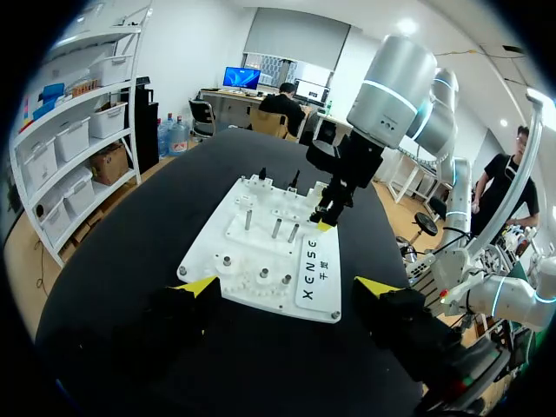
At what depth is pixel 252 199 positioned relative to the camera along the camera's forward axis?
0.40 m

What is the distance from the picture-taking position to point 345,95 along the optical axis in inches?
99.98

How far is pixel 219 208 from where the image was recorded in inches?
13.63

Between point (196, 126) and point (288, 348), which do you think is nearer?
point (288, 348)

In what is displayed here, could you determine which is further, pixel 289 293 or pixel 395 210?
pixel 395 210

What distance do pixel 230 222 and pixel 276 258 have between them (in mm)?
109

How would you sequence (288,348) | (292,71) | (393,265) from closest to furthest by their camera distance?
(288,348), (393,265), (292,71)

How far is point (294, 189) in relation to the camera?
17.43 inches

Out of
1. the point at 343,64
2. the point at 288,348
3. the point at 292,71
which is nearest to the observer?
the point at 288,348

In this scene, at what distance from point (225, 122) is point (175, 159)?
2807 millimetres

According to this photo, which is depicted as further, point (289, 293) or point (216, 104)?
point (216, 104)

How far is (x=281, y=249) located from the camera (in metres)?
0.30

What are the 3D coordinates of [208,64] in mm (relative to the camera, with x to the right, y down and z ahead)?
(-1150, -2192, 1867)

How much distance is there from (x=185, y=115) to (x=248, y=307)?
273.2 centimetres

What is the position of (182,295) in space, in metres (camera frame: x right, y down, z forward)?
(-0.047, 0.038, 0.067)

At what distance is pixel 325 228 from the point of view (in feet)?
1.18

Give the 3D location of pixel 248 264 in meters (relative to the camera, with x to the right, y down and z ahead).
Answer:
(-0.057, 0.080, 0.268)

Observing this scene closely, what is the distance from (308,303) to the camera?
23.9 cm

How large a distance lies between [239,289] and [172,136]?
76.07 inches

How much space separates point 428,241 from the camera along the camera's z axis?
200.1cm

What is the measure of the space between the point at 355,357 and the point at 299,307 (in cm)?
11.8

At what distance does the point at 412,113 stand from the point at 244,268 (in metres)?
0.34

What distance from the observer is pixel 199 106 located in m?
1.00
